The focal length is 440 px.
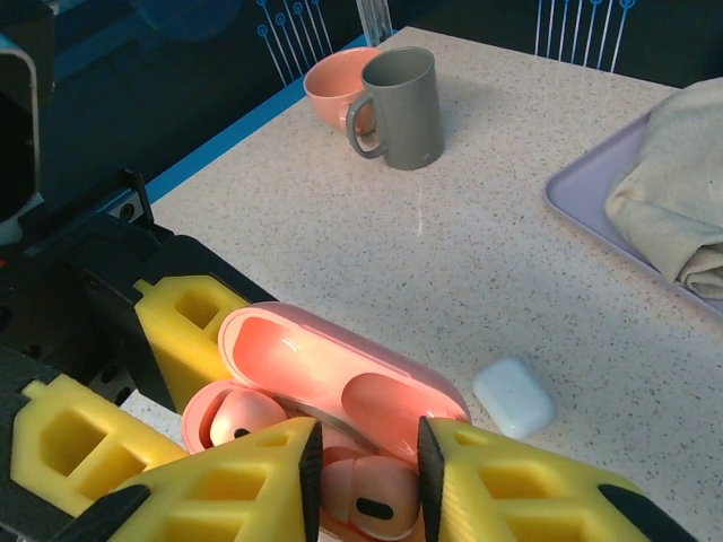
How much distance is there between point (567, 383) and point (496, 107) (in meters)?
0.38

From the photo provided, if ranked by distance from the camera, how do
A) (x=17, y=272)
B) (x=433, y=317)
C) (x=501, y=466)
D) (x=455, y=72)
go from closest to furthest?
(x=501, y=466) → (x=17, y=272) → (x=433, y=317) → (x=455, y=72)

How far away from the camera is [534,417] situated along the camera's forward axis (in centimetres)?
31.6

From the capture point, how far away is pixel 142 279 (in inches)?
4.32

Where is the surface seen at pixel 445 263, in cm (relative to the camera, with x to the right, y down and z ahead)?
(8.2, -1.2, 44.3)

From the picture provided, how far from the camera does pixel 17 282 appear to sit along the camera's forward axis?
10.0 centimetres

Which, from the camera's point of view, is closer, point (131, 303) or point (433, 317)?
point (131, 303)

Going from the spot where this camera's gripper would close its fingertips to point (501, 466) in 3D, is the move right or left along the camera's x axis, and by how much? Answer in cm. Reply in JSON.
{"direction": "right", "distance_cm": 2.0}

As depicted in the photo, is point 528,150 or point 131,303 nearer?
point 131,303

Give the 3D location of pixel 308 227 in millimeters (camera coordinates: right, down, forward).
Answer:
(-64, -57, 524)

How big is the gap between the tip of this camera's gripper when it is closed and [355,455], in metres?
0.005

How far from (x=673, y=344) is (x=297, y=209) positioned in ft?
1.34

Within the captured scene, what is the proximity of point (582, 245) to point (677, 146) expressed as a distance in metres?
0.12

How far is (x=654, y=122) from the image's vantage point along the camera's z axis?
17.33 inches

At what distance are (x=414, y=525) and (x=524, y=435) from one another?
0.862ft

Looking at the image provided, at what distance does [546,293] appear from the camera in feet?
1.29

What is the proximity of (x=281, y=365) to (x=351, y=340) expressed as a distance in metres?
0.02

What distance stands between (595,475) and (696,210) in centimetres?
42.5

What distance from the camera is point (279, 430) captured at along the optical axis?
0.268 feet

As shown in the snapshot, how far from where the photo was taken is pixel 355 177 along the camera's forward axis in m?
0.56

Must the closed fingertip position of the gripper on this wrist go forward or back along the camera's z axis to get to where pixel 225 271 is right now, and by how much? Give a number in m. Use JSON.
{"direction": "forward", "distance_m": 0.027}

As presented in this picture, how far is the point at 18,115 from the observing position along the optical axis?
0.242ft

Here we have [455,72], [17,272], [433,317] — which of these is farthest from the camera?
[455,72]

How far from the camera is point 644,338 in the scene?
349 millimetres

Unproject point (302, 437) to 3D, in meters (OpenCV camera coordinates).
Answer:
(-0.011, 0.029, 0.078)

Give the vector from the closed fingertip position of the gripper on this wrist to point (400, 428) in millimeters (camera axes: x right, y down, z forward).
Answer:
(7, -2, 2)

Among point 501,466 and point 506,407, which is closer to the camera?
point 501,466
